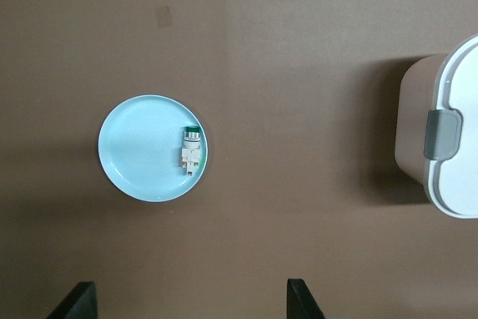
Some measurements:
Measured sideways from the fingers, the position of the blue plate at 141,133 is 11.5 cm left.
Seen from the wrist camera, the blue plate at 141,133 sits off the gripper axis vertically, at 8.3 cm up.
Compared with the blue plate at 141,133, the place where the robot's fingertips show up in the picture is lower.
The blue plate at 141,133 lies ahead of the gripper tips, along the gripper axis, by 39.9 cm.
